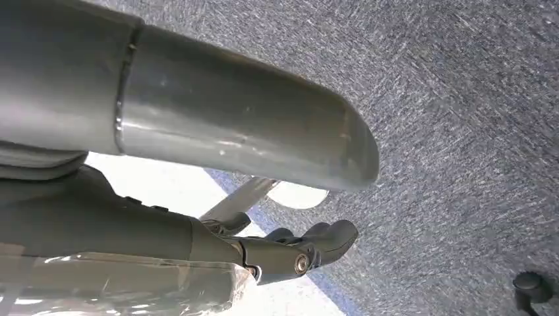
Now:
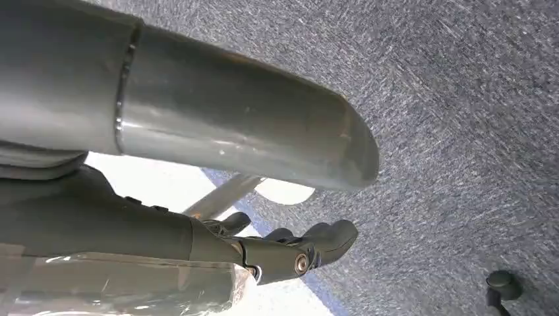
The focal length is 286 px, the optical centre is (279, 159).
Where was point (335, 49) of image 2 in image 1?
[345, 48]
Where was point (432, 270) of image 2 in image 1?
[453, 273]
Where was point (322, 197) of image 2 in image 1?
[335, 200]
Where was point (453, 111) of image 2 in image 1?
[473, 107]
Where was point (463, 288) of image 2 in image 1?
[487, 290]
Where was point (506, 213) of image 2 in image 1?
[533, 212]
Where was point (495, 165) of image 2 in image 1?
[519, 162]
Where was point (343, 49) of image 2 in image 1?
[354, 48]
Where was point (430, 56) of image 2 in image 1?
[447, 52]
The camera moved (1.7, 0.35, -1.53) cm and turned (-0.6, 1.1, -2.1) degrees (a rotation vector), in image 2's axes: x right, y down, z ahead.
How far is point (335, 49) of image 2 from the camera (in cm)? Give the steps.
Same point in image 1: (345, 48)
Lens distortion: small
Without the rotation = (345, 48) rotated by (0.6, -1.1, 2.1) degrees = (344, 47)
Disparity in x = 344 - 335 = 9 px, too small to triangulate
Estimated depth: about 64.2 cm
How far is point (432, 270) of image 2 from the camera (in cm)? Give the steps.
Same point in image 1: (453, 273)
Lens distortion: small
Without the rotation = (453, 273) rotated by (0.6, -1.1, 2.1) degrees = (441, 274)
Disparity in x = 441 - 432 = 9 px, too small to triangulate
Estimated depth: about 78.2 cm
